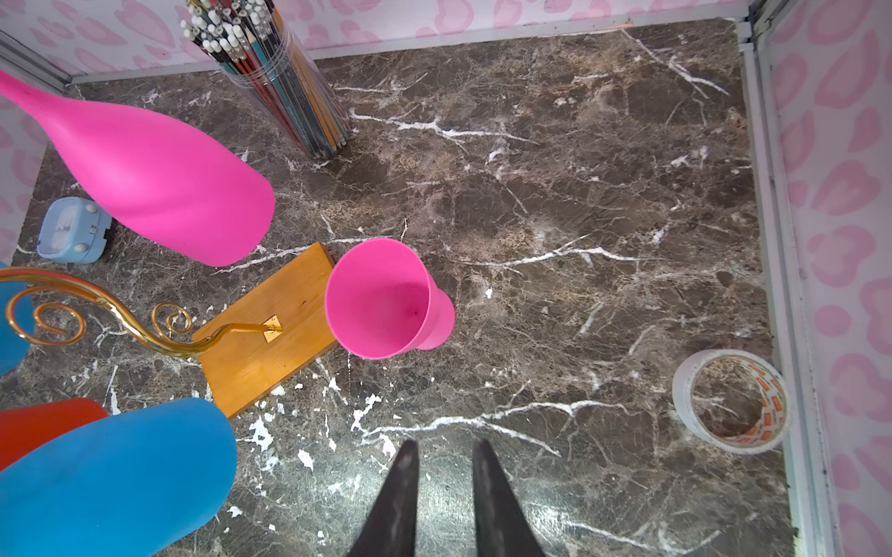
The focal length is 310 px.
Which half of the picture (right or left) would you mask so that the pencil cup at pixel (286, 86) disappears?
Left.
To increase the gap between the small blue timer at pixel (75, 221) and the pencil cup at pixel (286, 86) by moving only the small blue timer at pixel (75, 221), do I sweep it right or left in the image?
Left.
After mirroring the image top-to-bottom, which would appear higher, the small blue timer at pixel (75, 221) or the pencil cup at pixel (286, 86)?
The small blue timer.
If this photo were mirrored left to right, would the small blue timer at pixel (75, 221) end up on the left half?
No.
